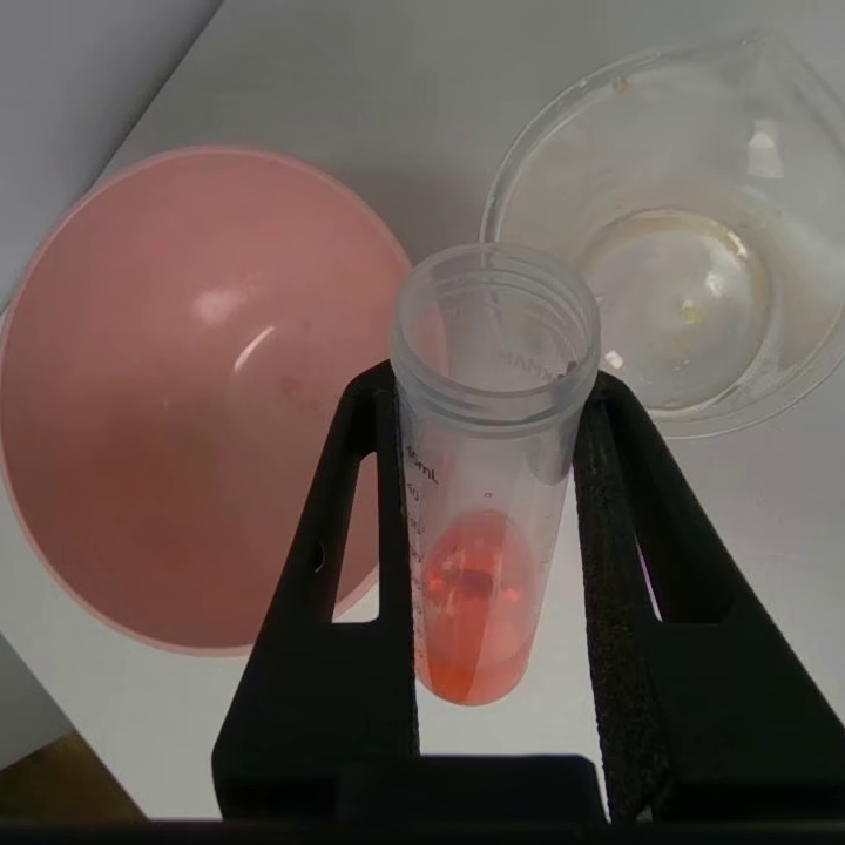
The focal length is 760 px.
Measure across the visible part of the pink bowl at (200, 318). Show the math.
True span ≈ 14.9 cm
Opposite edges: (74, 596), (280, 156)
Apparent span = √((280 - 74)² + (596 - 156)²) = 486 px
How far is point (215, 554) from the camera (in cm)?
26.8
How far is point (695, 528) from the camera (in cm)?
8.9
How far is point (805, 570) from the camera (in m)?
0.248
